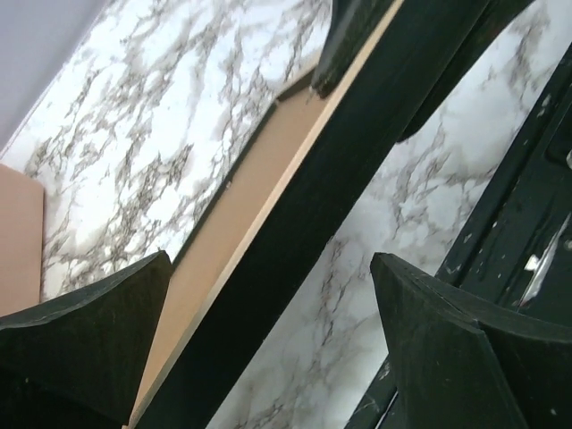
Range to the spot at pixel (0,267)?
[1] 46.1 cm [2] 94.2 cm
1
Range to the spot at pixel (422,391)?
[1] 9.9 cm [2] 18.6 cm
1
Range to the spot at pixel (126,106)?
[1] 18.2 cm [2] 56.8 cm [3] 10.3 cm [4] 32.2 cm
2
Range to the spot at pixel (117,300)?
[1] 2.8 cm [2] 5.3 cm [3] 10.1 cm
3
